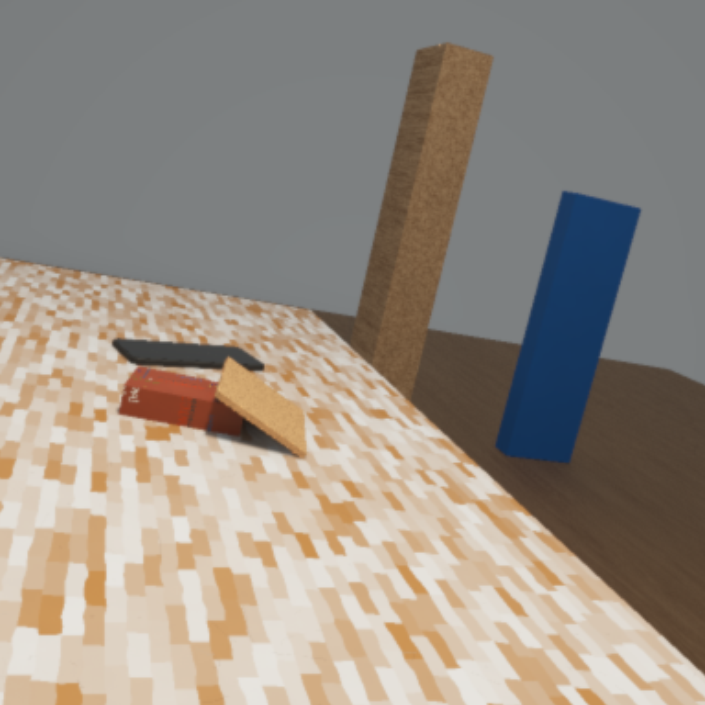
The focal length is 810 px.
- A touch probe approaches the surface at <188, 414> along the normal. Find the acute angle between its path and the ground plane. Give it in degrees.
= 0
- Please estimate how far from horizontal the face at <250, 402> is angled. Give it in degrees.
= 25
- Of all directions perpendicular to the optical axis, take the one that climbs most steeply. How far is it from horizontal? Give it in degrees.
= 78
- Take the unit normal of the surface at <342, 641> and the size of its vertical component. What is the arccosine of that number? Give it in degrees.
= 0
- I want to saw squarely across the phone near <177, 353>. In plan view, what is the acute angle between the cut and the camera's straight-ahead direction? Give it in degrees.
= 34
